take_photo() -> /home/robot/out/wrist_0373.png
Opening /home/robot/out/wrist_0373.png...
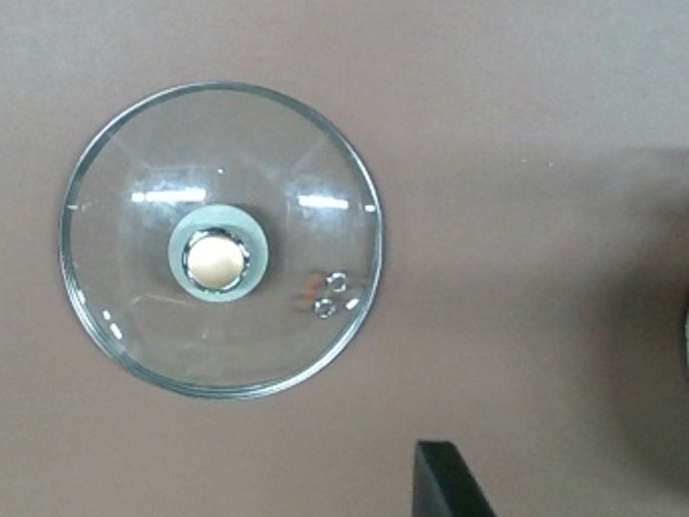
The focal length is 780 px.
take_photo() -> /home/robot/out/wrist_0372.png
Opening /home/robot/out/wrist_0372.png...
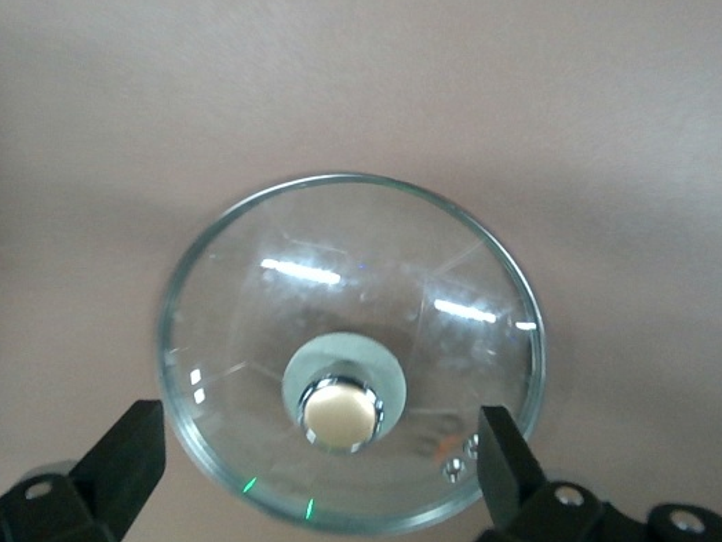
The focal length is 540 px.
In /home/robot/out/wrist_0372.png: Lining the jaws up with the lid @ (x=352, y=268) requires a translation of 0.3 inches right and 1.1 inches up.
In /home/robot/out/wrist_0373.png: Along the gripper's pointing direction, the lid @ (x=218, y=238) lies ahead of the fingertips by 14.1 inches.
